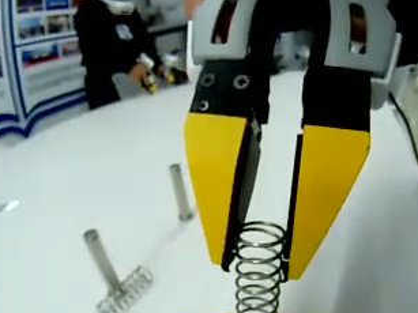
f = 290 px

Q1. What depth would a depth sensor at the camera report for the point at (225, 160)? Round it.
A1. 3 inches

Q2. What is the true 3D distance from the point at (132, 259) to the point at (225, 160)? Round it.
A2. 8 inches

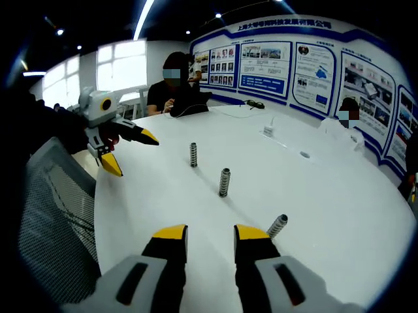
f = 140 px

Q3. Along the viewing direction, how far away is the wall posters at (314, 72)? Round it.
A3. 49 inches

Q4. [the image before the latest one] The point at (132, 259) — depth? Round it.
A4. 9 inches

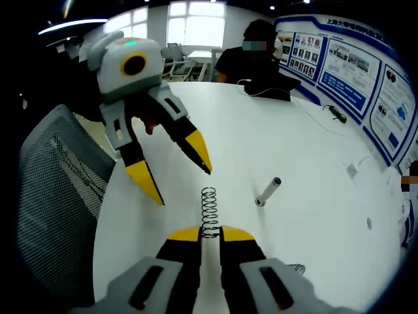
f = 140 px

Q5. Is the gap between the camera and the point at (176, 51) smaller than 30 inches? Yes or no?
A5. no

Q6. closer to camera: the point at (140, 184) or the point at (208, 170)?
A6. the point at (140, 184)

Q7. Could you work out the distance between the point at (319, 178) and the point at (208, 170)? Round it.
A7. 10 inches

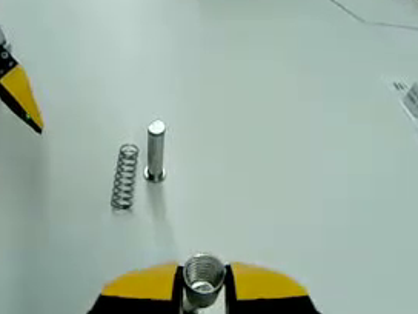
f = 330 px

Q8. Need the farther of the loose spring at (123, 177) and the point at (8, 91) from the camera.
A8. the loose spring at (123, 177)

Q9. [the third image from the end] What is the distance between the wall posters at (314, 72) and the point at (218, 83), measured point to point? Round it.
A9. 95 inches

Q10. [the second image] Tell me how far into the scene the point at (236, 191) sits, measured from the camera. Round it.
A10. 10 inches

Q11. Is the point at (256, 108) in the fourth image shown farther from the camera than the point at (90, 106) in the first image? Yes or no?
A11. no

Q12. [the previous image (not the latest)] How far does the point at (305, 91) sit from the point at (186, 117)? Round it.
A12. 123 inches

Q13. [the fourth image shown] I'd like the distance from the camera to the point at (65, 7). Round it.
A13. 15 inches

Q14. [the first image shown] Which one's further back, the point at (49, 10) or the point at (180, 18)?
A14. the point at (180, 18)

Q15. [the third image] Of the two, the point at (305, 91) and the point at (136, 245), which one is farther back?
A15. the point at (305, 91)

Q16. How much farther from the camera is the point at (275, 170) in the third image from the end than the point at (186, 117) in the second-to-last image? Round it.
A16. 7 inches

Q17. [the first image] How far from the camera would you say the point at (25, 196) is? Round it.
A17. 17 inches

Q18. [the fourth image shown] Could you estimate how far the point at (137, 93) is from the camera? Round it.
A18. 12 inches

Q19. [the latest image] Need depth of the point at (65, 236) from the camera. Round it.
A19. 8 inches

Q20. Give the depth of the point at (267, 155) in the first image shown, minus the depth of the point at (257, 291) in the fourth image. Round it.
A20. 13 inches

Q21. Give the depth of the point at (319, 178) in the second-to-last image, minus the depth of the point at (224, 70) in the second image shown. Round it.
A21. -100 inches

